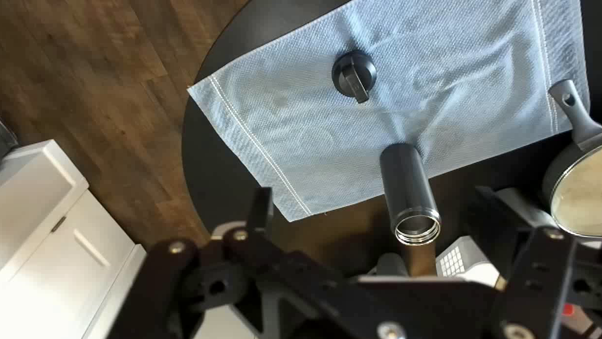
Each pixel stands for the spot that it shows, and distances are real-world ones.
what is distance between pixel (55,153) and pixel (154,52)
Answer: roughly 0.77m
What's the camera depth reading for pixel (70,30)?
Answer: roughly 1.35m
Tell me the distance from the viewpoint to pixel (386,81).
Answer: roughly 0.66m
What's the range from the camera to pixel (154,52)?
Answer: roughly 1.39m
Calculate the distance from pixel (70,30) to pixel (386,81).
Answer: roughly 1.29m
